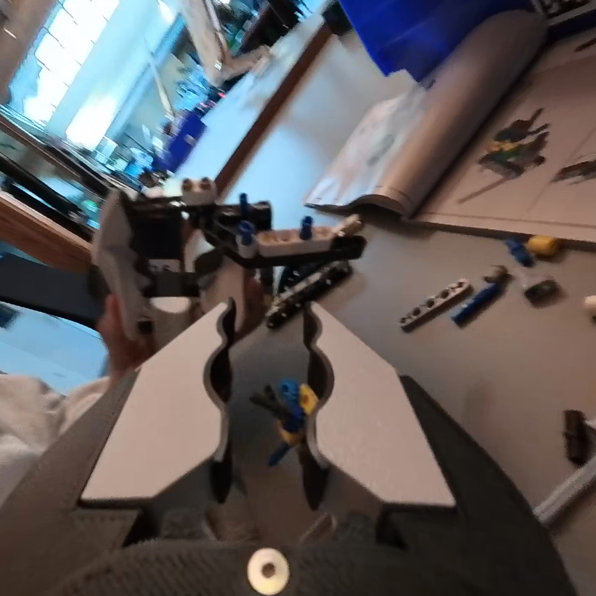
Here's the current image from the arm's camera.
**At what distance from the camera does point [255, 193] appear? Give it in centimeters. Digits only.**
56

**Which has the larger distance to the camera, point [293, 534] or point [224, 45]?**
point [224, 45]

**Measure point [293, 534] to point [192, 506], straight line. Give it in centimeters. Digits only.**
13

**Does point [68, 482] appear closer to the camera than point [581, 255] in this picture?**
yep

